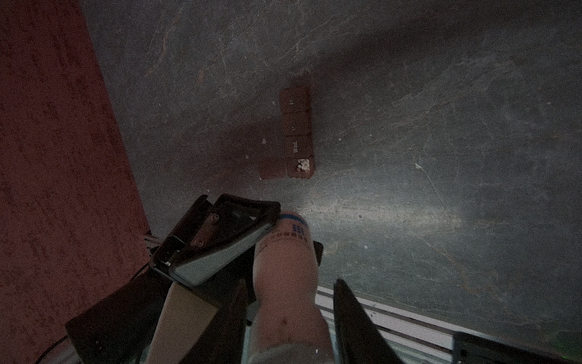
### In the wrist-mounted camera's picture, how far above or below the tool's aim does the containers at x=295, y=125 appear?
2.1 cm up

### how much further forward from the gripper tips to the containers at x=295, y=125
approximately 21.3 cm

